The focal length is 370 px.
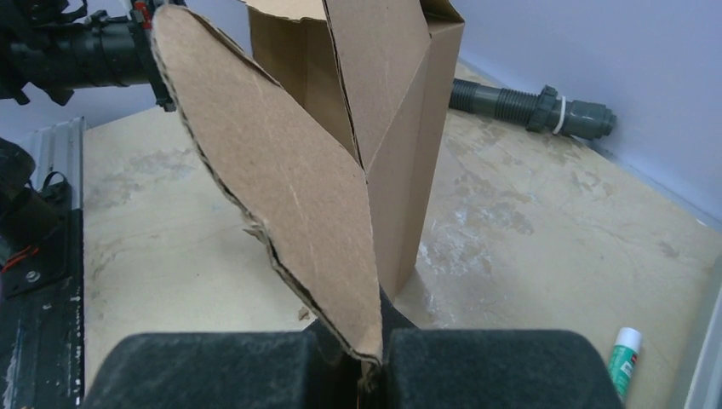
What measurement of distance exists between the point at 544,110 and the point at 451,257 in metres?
0.271

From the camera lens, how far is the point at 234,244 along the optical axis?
482mm

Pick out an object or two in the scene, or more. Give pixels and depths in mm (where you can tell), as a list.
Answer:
- box (383, 94)
- glue stick (624, 358): 335 mm

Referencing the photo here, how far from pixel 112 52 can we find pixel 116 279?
0.915ft

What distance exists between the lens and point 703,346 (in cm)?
25.4

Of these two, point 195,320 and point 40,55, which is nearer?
point 40,55

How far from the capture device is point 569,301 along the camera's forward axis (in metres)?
0.394

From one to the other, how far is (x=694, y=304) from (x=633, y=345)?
0.335ft

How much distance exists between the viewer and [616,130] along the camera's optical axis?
534 mm

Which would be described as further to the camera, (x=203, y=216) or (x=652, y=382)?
(x=203, y=216)

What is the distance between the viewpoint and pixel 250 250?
474 mm

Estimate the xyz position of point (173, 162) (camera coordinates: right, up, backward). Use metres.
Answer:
(-0.319, 0.077, -0.602)

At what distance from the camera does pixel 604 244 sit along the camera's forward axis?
1.430 ft

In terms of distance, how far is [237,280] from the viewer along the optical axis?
44.6cm

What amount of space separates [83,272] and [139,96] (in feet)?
1.280

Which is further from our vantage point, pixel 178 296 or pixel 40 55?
pixel 178 296

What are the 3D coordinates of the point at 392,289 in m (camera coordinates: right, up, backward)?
(0.024, -0.080, -0.373)

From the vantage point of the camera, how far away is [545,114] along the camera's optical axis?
1.760 ft
